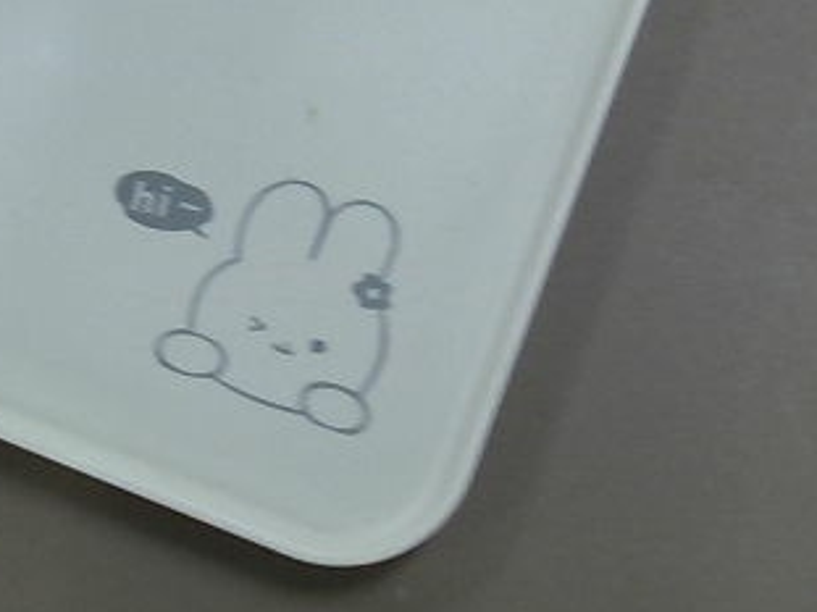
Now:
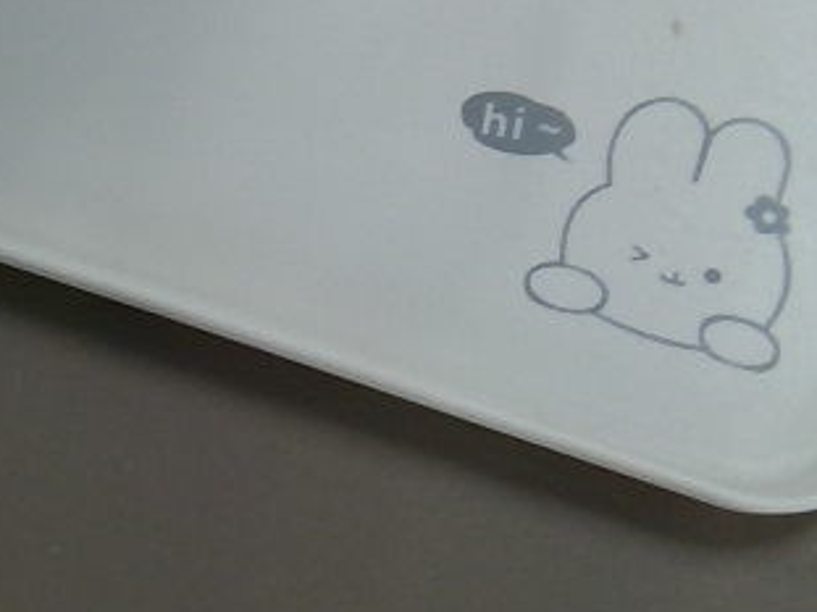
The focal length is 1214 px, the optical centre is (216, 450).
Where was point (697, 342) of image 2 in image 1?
[298, 406]
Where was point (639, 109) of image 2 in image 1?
[270, 189]
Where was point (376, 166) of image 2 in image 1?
[39, 240]
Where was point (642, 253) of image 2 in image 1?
[259, 323]
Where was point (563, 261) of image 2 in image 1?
[191, 329]
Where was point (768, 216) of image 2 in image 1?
[372, 292]
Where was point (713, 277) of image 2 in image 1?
[319, 347]
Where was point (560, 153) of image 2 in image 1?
[198, 229]
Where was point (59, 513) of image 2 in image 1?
out of view
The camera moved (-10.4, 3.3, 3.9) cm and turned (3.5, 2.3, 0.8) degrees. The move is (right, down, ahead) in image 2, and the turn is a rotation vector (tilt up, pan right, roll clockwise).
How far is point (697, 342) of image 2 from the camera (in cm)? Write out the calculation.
Same point in image 1: (298, 406)
Lens distortion: small
Corrected for the turn = (298, 406) rotated by (-3.5, -2.3, -0.8) degrees = (249, 479)
Shift in x = 249 - 697 = -448 px
Pixels from centre = 249 - 216 = 33 px
Depth = (focal length * move right - pixels from centre * move ahead) / shift = (1214 * (-10.4) - 33 * 3.9) / (-448) = (-12625.6 - 128.7) / (-448) = -12754.3 / (-448) = 28.5 cm
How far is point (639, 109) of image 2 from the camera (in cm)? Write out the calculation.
Same point in image 1: (270, 189)
Lens distortion: small
Corrected for the turn = (270, 189) rotated by (-3.5, -2.3, -0.8) degrees = (218, 266)
Shift in x = 218 - 639 = -421 px
Pixels from centre = 218 - 216 = 2 px
Depth = (focal length * move right - pixels from centre * move ahead) / shift = (1214 * (-10.4) - 2 * 3.9) / (-421) = (-12625.6 - 7.8) / (-421) = -12633.4 / (-421) = 30.0 cm
